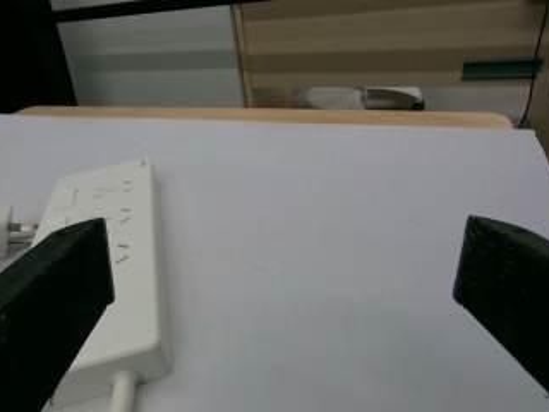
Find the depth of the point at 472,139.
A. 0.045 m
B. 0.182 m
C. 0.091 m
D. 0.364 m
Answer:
D.
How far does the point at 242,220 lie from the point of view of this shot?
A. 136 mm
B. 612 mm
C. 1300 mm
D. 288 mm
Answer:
D.
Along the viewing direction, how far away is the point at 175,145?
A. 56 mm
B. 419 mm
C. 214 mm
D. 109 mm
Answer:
B.
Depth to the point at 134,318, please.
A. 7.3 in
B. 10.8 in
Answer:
A.
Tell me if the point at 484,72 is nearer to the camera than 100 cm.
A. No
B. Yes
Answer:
A.
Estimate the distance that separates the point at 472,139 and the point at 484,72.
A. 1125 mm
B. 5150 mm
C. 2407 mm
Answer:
A.
